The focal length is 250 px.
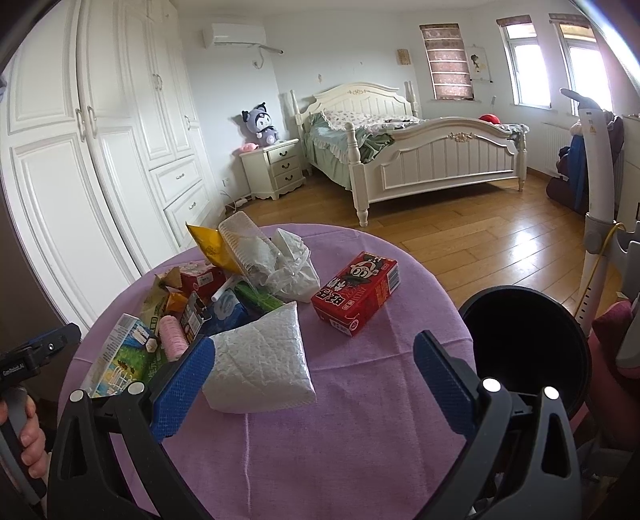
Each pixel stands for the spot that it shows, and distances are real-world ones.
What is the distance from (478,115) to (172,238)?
13.255 ft

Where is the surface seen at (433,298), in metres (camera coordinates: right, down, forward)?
(0.119, 0.031, 0.224)

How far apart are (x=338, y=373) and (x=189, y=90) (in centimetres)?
276.5

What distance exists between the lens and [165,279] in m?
0.319

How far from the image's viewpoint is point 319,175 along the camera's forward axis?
3036 mm

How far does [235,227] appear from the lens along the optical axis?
0.953ft

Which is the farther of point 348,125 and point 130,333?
point 348,125

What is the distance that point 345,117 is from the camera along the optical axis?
9.191 feet

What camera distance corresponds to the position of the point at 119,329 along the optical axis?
22.3 centimetres

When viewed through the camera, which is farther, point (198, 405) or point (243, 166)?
point (243, 166)

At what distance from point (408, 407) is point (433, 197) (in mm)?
2007

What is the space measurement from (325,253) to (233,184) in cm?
272.5

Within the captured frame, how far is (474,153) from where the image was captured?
1481 millimetres

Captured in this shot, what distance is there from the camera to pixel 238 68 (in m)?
2.219

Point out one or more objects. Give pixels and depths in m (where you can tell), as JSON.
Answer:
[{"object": "red cartoon-printed box", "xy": [356, 292], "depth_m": 0.213}, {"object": "round black bin", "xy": [524, 348]}, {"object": "folded white paper towel", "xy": [260, 360]}]

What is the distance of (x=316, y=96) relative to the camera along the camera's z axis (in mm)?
2831

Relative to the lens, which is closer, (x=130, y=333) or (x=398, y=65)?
(x=130, y=333)

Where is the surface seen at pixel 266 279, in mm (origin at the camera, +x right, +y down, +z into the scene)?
(-52, 14, 268)
